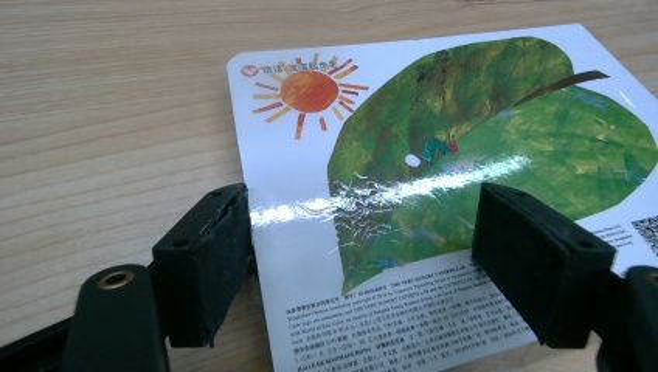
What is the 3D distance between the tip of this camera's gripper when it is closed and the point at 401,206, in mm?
17

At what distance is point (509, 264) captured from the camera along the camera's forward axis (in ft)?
0.263

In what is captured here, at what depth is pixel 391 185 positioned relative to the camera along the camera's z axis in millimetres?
104

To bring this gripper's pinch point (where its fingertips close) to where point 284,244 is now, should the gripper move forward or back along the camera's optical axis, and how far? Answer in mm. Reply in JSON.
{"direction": "back", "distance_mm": 21}

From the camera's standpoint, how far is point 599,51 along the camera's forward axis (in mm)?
167

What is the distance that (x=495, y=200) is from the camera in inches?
3.35

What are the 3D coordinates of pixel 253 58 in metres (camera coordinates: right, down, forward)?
(-0.030, -0.051, 0.134)

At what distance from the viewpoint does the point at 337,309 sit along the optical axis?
0.283 feet

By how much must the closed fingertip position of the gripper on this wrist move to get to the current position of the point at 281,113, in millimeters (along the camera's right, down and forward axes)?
(-26, -32, 3)

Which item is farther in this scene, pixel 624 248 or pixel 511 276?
pixel 624 248

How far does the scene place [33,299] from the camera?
0.315 ft

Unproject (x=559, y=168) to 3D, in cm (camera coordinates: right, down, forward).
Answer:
(8.3, -0.7, 12.1)

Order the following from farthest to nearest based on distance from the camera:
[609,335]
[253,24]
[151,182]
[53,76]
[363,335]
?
1. [253,24]
2. [53,76]
3. [151,182]
4. [363,335]
5. [609,335]

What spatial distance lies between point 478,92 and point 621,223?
68 mm

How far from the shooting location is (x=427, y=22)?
18.5 cm

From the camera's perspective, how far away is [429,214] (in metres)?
0.101

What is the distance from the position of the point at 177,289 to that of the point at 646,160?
168 millimetres

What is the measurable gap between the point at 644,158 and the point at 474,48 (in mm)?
81

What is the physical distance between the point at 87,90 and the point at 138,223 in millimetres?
68

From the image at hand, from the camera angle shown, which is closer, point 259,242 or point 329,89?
point 259,242

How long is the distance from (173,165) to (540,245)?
116 mm

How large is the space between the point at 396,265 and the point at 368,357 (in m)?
0.024

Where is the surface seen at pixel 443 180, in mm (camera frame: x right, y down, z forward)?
(37, -2, 108)

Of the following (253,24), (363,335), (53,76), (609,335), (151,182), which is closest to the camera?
(609,335)

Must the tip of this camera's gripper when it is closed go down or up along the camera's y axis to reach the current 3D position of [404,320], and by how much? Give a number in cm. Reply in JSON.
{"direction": "down", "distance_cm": 2.7}

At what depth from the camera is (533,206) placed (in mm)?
78

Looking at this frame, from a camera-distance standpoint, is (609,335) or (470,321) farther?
(470,321)
